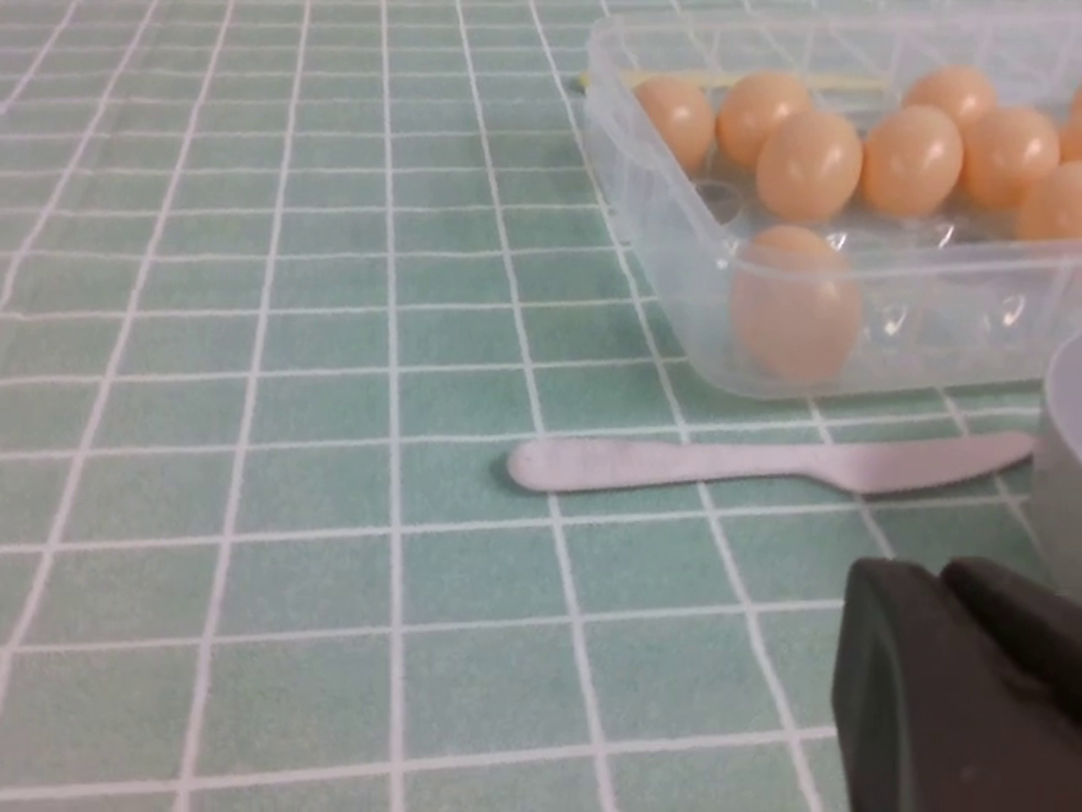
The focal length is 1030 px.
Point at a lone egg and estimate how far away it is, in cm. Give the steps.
Location: (797, 305)
Edge pixels: (736, 287), (859, 323)
Apparent size = √((859 − 736)² + (323 − 287)²) = 128 px
Actual size ≈ 4.2 cm
Distance from the camera = focal length × actual size ÷ apparent size = 1030 × 4.2 ÷ 128 = 33.8 cm
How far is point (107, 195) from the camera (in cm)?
45.8
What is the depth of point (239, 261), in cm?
41.7
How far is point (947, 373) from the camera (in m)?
0.34
